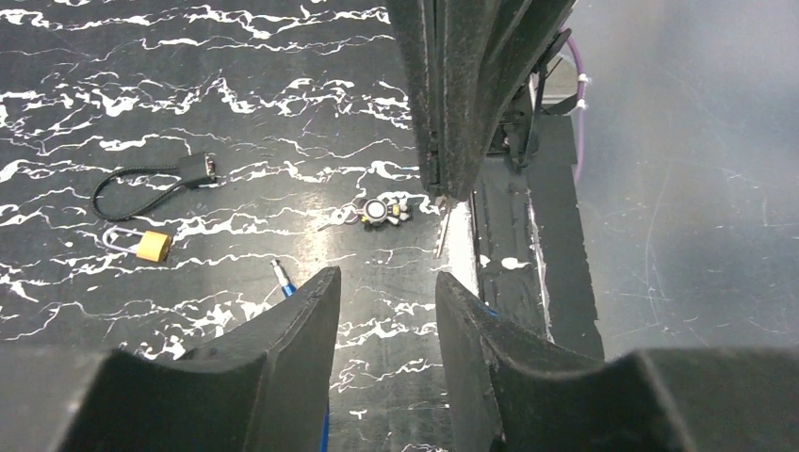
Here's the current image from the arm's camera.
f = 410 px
How far do the fingertips need to slide left or right to match up with the padlock? No need to be exact. Write numbers in words.
left twenty-five centimetres
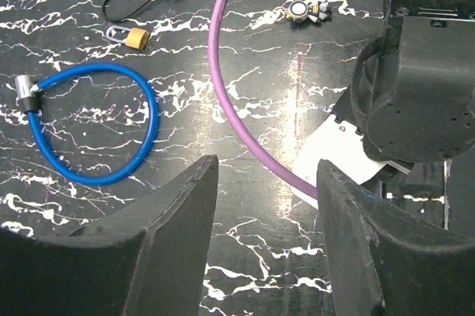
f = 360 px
How far do the fingertips need to slide left or right to match up with the padlock at (135, 41)? No need to be exact. Write numbers in words.
left nineteen centimetres
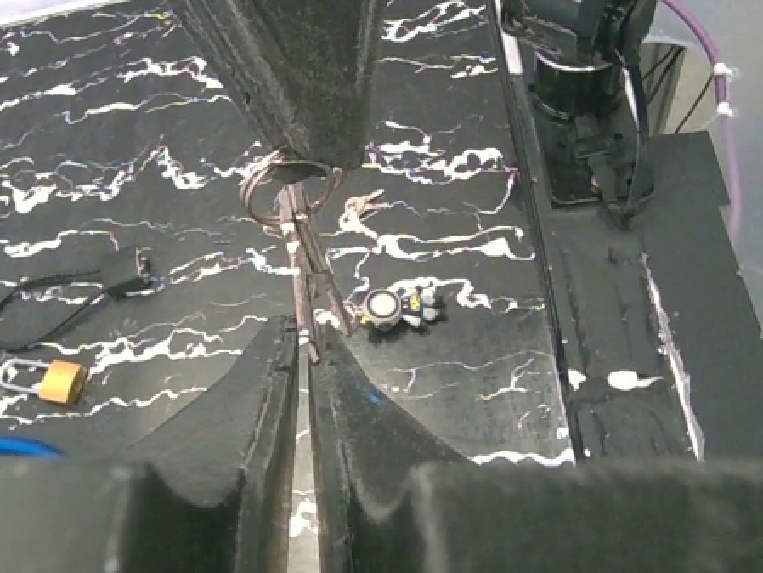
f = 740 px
How far do the fingertips need to slide left or right to match up with the little gold padlock? No need to be exact. Write numbers in words.
left eighteen centimetres
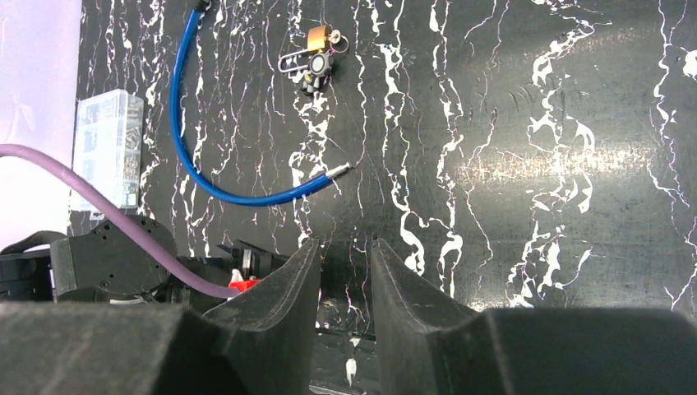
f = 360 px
How far do the fingertips need to slide left or right to match up with the small gold lock at (318, 41)? No need to be exact. Write numbers in words.
left three centimetres
